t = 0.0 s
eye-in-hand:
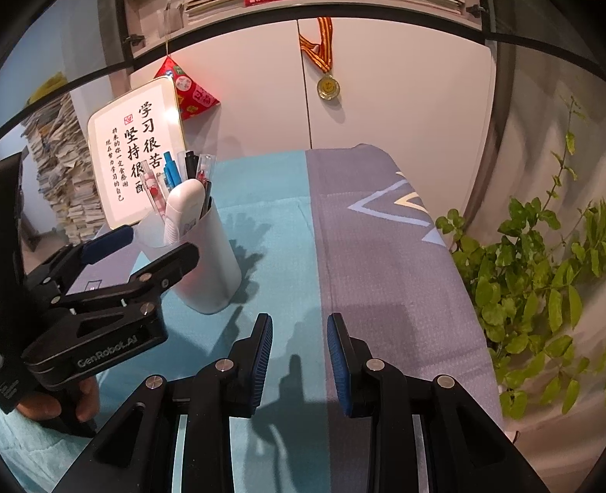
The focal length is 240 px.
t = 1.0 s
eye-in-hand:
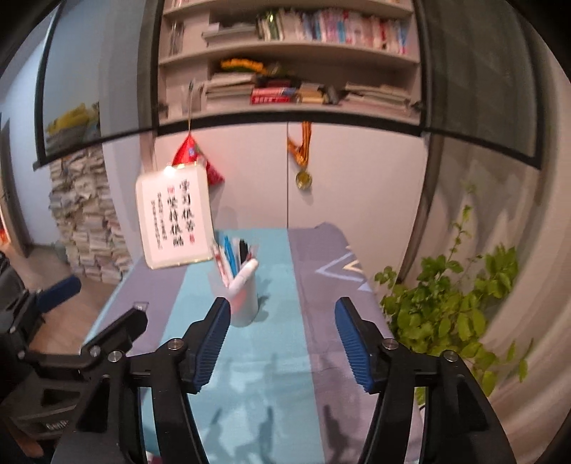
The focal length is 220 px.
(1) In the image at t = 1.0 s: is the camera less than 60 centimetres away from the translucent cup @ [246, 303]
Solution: Yes
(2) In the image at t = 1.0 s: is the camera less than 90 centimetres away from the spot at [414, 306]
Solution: Yes
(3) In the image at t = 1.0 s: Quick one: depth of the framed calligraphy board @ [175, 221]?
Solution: Roughly 48.2 centimetres.
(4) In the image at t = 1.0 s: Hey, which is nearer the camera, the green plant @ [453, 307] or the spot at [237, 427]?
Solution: That's the spot at [237, 427].
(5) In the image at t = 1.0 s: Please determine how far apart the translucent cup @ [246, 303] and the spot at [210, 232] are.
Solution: approx 24.4 centimetres
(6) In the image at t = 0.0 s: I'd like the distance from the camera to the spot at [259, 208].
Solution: I'd estimate 32.0 centimetres.
